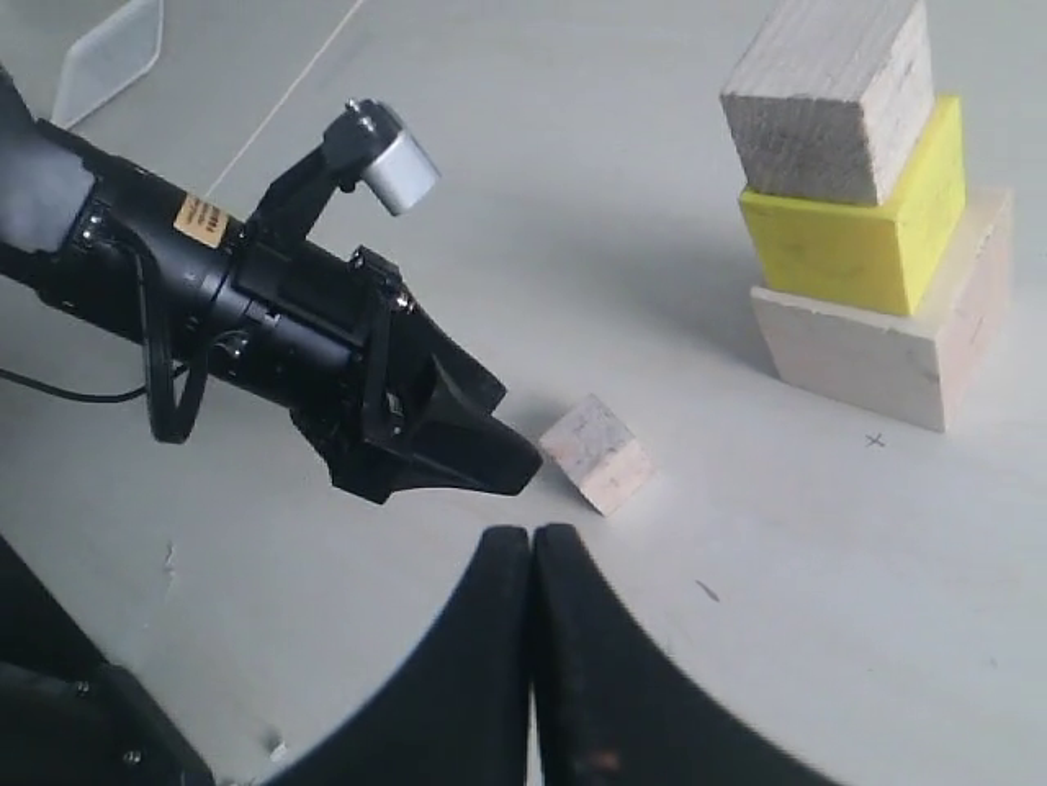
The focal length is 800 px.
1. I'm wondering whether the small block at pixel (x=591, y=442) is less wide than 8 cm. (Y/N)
Y
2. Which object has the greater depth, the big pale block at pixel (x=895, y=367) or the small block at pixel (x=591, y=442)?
The small block
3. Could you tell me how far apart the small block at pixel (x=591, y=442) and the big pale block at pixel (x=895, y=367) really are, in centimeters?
~14.5 cm
